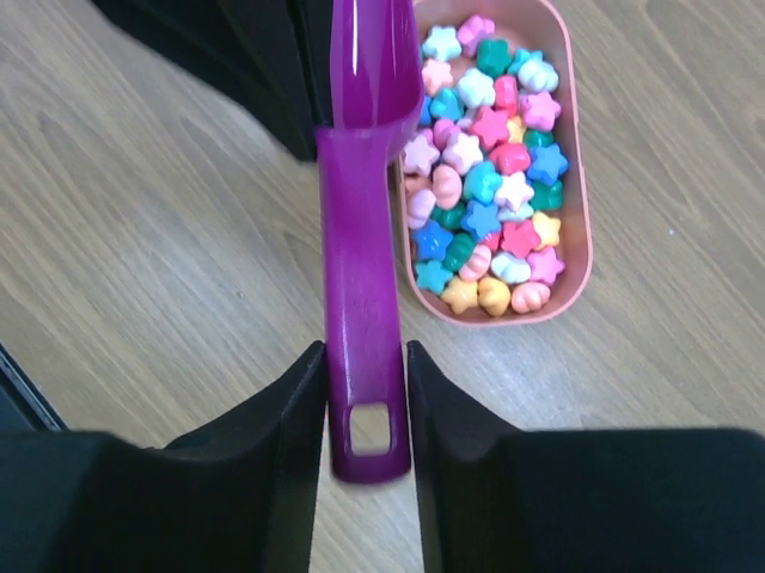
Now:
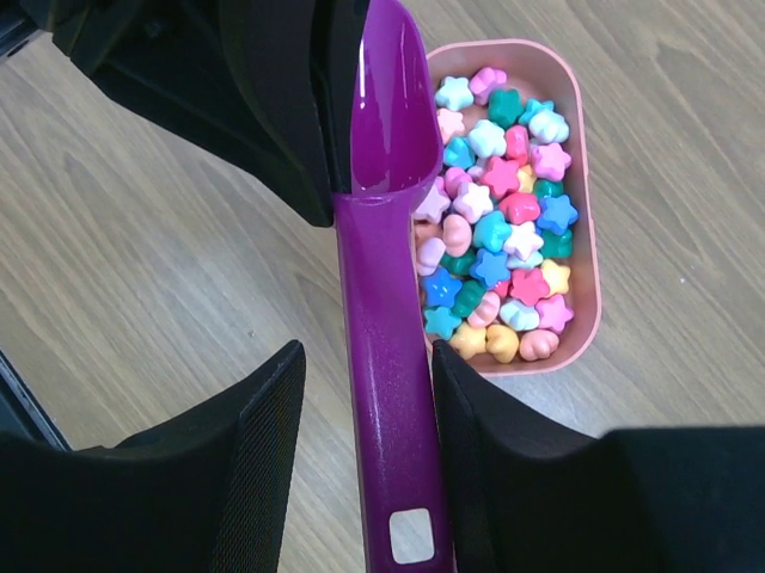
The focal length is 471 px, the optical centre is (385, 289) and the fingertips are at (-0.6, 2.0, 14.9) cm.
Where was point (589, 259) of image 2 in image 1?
[580, 210]
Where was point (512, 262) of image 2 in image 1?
[503, 214]
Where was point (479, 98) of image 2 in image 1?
[467, 49]
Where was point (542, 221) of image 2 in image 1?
[532, 171]
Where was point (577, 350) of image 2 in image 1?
[568, 300]
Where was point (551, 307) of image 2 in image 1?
[542, 259]
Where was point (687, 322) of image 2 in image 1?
[676, 274]
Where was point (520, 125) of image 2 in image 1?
[509, 75]
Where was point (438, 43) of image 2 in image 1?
out of view
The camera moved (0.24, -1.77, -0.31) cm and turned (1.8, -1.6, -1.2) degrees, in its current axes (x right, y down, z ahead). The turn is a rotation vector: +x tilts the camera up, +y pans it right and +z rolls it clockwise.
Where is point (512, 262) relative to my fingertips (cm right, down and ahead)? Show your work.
Same point in image 1: (503, 214)
Lens distortion: small
Corrected for the turn = (503, 214) rotated by (-1.8, 1.6, 1.2) degrees = (518, 231)
Parallax in y = 231 - 262 = -31 px
Pixels from centre = 231 - 289 = -58 px
Depth = (focal length · move down - pixels from centre · move ahead) / parallax = (471 · (-1.77) - (-58) · (-0.31)) / (-31) = (-833.67 - 17.98) / (-31) = -851.65 / (-31) = 27.5 cm
Right of the camera = (x - centre x) · depth / focal length = (512 - 385) · 27.5 / 471 = 7.4 cm
Down from the camera = (y - centre y) · depth / focal length = (262 - 289) · 27.5 / 471 = -1.6 cm
Offset = (right, down, depth) - fingertips = (7.4, -1.6, 27.5) - (-0.6, 2.0, 14.9) = (8.0, -3.6, 12.6) cm
Between the fingers? no
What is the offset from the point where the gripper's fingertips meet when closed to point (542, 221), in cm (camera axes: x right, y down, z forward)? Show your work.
Same point in image 1: (532, 171)
Lens distortion: small
Corrected for the turn = (532, 171) rotated by (-1.8, 1.6, 1.2) degrees = (548, 189)
Parallax in y = 189 - 221 = -32 px
Pixels from centre = 189 - 289 = -100 px
Depth = (focal length · move down - pixels from centre · move ahead) / parallax = (471 · (-1.77) - (-100) · (-0.31)) / (-32) = (-833.67 - 31) / (-32) = -864.67 / (-32) = 27.0 cm
Right of the camera = (x - centre x) · depth / focal length = (542 - 385) · 27.0 / 471 = 9.0 cm
Down from the camera = (y - centre y) · depth / focal length = (221 - 289) · 27.0 / 471 = -3.9 cm
Offset = (right, down, depth) - fingertips = (9.0, -3.9, 27.0) - (-0.6, 2.0, 14.9) = (9.6, -5.9, 12.1) cm
Between the fingers? no
